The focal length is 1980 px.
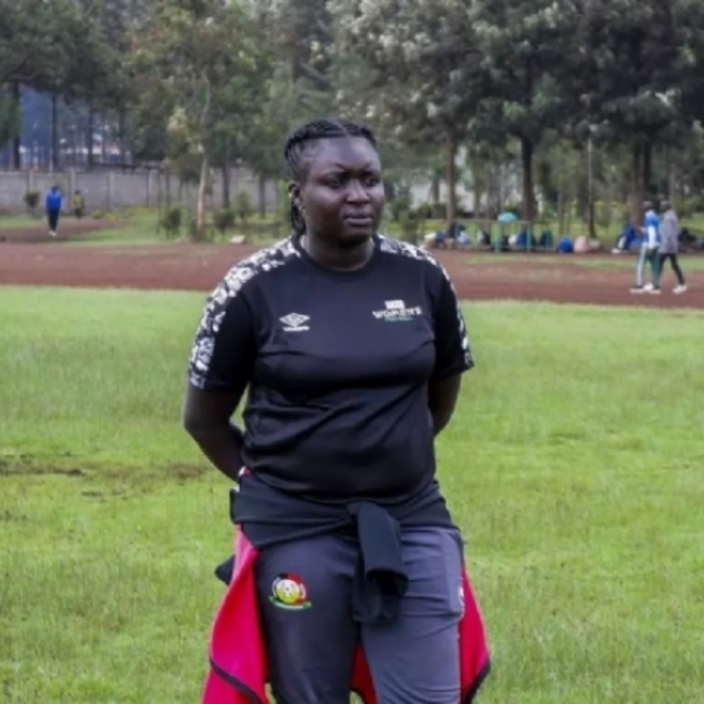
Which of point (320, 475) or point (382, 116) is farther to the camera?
point (382, 116)

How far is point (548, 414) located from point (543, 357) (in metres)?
4.66

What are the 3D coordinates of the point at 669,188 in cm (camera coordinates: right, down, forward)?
(927, -475, 5781)

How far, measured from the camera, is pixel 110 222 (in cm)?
7019

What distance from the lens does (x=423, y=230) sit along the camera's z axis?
55.8 meters

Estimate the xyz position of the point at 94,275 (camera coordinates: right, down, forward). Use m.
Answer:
(-4.86, -1.44, 37.38)

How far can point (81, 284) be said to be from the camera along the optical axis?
34.9 metres

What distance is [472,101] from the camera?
50.2 meters

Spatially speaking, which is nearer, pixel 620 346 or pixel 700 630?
pixel 700 630

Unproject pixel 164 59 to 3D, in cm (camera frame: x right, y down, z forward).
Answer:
(-558, -870, 5906)

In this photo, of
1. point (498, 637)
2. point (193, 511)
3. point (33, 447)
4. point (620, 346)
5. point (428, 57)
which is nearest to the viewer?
point (498, 637)

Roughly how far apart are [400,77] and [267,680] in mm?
48148

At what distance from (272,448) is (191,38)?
5272cm

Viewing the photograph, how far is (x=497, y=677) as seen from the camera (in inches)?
284

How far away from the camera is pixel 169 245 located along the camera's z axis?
5200 centimetres

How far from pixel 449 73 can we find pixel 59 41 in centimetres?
1979

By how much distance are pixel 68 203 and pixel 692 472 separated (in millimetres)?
67299

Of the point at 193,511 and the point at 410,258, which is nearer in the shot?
the point at 410,258

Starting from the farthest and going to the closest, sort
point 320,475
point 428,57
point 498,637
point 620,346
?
1. point 428,57
2. point 620,346
3. point 498,637
4. point 320,475

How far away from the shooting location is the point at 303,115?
225 ft

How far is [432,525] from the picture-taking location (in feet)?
15.6

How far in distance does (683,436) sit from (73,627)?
716 centimetres

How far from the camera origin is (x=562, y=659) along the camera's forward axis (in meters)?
7.44
